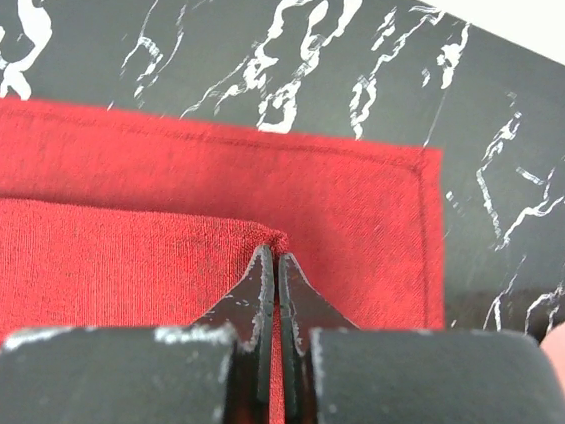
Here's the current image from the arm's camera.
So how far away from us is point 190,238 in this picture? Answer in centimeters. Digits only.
18.0

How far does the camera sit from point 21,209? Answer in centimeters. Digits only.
18.1

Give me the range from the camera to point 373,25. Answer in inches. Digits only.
8.5

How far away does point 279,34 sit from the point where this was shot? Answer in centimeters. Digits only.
21.0

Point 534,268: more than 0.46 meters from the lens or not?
no

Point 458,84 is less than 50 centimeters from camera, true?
yes

